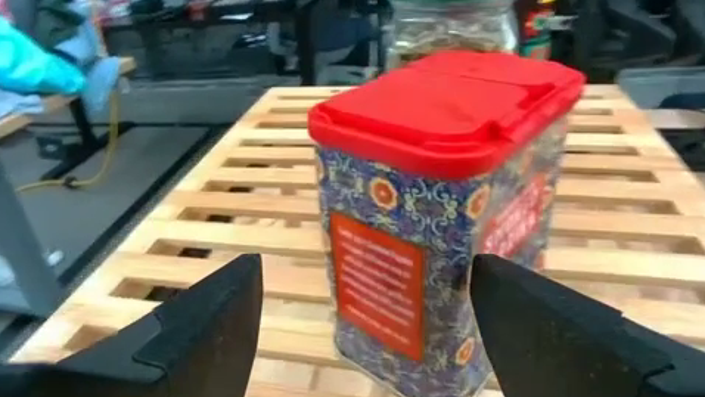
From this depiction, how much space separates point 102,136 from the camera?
8.885 feet

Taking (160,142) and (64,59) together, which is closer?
(64,59)

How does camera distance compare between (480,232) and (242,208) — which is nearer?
(480,232)

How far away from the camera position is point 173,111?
9.932 feet

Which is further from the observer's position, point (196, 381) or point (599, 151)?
point (599, 151)

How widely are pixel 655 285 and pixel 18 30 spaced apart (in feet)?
4.03

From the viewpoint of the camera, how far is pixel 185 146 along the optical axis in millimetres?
2611

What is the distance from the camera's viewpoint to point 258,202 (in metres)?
0.24

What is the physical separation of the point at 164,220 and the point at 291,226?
6.3 cm

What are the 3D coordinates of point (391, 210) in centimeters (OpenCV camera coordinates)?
(0.9, 0.3, 11.2)

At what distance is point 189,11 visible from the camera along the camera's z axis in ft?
5.99

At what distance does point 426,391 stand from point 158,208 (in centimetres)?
16.7

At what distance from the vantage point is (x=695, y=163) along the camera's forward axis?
56.1cm

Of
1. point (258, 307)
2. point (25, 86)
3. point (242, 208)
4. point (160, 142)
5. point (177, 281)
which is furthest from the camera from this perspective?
point (160, 142)

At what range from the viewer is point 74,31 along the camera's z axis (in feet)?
3.61

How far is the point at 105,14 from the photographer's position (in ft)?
6.43

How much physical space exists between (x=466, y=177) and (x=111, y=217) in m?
2.20

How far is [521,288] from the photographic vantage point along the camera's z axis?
0.274 feet

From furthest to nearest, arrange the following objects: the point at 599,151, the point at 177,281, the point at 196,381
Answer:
the point at 599,151 > the point at 177,281 > the point at 196,381

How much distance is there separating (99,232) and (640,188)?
206.4 cm

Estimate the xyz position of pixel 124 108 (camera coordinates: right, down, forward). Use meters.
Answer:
(-1.567, -0.618, 3.144)

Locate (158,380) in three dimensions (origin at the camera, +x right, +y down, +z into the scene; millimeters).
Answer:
(-24, 22, 57)

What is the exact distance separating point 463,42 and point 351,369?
112 millimetres
